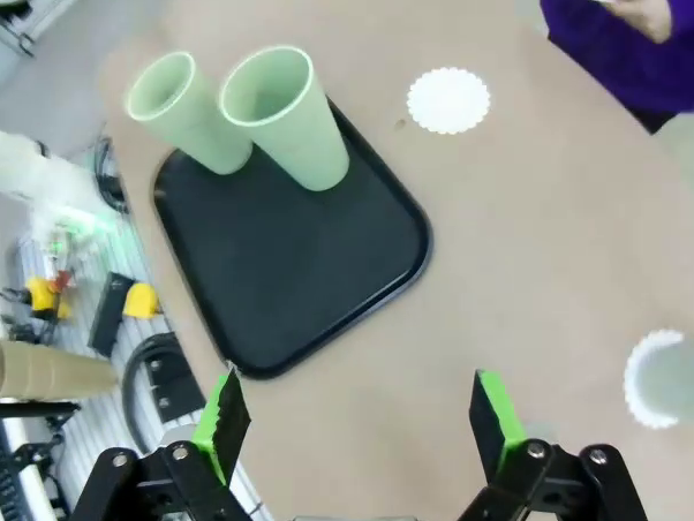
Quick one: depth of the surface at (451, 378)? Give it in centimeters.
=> approx. 38.0 cm
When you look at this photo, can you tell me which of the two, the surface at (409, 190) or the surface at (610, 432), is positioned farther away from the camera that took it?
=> the surface at (409, 190)
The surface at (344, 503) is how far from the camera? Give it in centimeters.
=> approx. 37.1 cm
